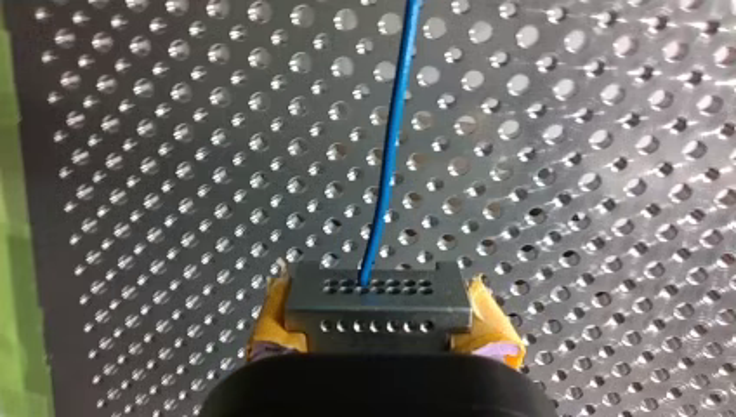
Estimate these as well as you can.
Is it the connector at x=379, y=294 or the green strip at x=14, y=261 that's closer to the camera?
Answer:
The closer one is the connector.
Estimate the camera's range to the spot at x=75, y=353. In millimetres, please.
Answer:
The camera is 337 millimeters from the spot at x=75, y=353.
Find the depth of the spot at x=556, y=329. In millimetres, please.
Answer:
Estimated at 278 millimeters.
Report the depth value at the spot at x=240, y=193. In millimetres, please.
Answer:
Approximately 278 millimeters.
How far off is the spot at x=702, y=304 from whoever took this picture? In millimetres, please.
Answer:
Estimated at 259 millimeters.
